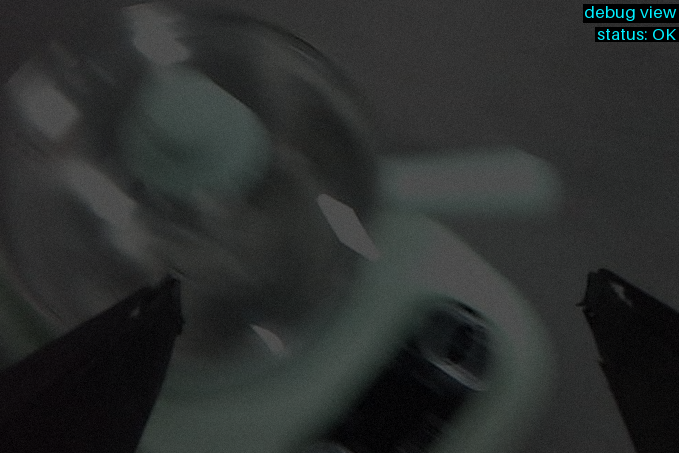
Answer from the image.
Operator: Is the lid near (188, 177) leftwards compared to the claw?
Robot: yes
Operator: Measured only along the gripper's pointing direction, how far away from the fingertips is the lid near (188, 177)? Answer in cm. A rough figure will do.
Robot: 11
